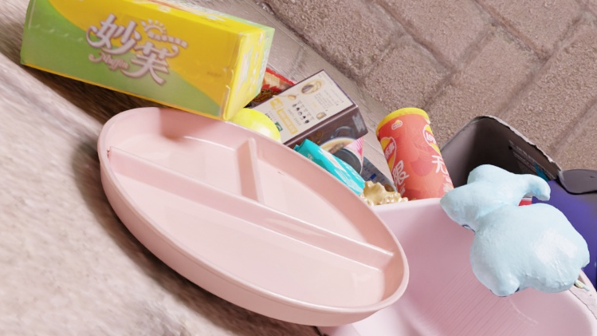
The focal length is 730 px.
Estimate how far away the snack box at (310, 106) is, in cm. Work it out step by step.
Edges: (281, 141), (354, 102)
Actual size ~ 9.7 cm
Apparent size = sqrt((354 - 281)**2 + (141 - 102)**2) = 83 px
Depth = focal length * actual size / apparent size = 730 * 9.7 / 83 = 85.3 cm
